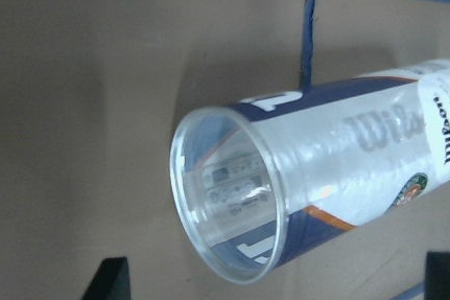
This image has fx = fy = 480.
Input: What translation, sideways and vertical only, points the jaws at the can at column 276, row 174?
a) 3 mm to the right and 24 mm down
b) 3 mm to the right and 24 mm up
Output: b
Input: How far forward of the tool tip is the can, along the tool axis?
a) 26 mm
b) 54 mm
Output: a
